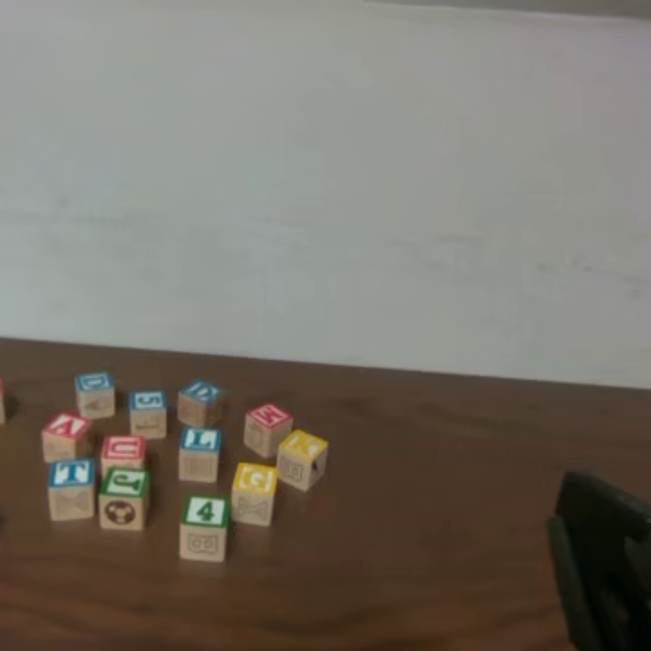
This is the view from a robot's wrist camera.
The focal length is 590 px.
If this picture were projected onto a screen, which side would the cube at pixel x=125, y=503 be on for the audience in front: left or right?
[1] right [2] left
[2]
Which thirds line would the cube at pixel x=125, y=503 have to cross the centre of the frame to reach: left or right?
[1] left [2] right
[2]
